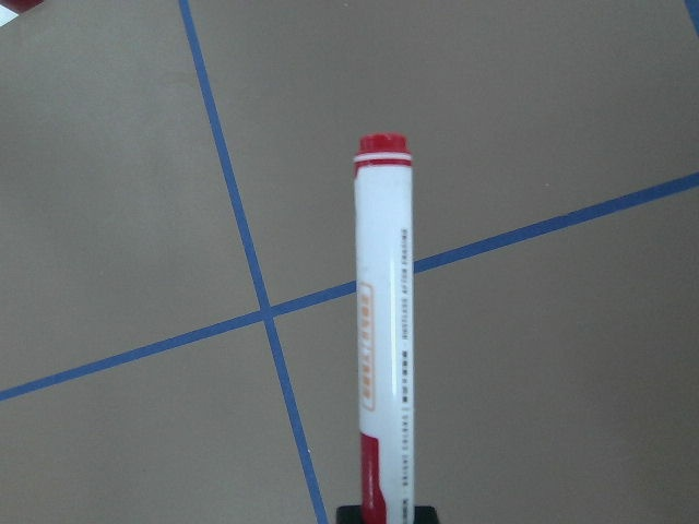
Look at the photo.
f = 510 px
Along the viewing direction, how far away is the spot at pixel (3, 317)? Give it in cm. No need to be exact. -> Around 57 cm.
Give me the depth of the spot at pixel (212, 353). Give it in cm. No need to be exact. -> Around 49 cm.
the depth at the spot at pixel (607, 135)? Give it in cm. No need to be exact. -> Around 39 cm.
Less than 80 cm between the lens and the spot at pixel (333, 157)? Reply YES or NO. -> YES.
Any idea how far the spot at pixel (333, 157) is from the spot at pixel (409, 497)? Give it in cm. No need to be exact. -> Around 36 cm.
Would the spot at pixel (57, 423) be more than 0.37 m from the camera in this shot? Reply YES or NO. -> YES.
